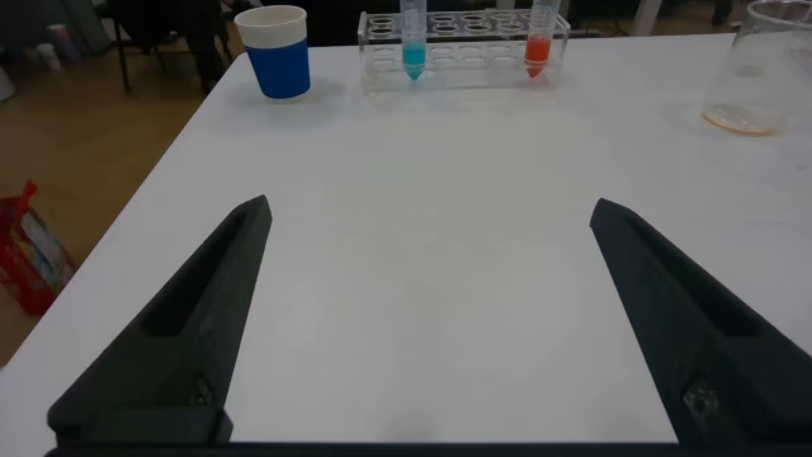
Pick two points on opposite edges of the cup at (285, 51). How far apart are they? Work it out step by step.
Real size ≈ 6.5 cm
Endpoints: (248, 53), (307, 50)
Size in pixels = √((307 - 248)² + (53 - 50)²) = 59 px
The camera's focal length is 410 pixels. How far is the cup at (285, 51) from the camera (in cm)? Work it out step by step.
Distance = focal length · real size / size in pixels = 410 · 6.5 / 59 = 45.2 cm
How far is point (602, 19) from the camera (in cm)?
288.6
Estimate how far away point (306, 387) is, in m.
0.232
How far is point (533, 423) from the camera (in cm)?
21.4
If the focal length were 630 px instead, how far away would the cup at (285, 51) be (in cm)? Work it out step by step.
Distance = focal length · real size / size in pixels = 630 · 6.5 / 59 = 69.4 cm
